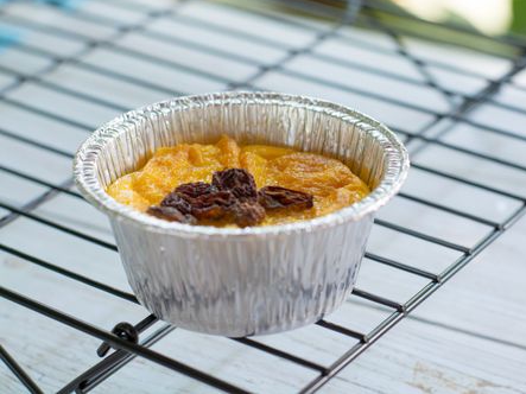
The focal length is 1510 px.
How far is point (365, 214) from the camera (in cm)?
33.8
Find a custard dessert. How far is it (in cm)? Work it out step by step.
Pixel: (238, 185)
Edges: (109, 185), (366, 185)
Span in the image = 366 − 109 = 257 px
True span ≈ 6.1 cm
Depth = focal length × true span / span in the image = 1510 × 6.1 / 257 = 35.8 cm
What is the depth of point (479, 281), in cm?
42.5
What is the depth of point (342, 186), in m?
0.367
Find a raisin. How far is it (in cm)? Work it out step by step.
Pixel: (284, 198)
Edges: (260, 196), (312, 201)
Span in the image = √((312 − 260)² + (201 − 196)²) = 52 px
True span ≈ 1.2 cm
Depth = focal length × true span / span in the image = 1510 × 1.2 / 52 = 34.8 cm
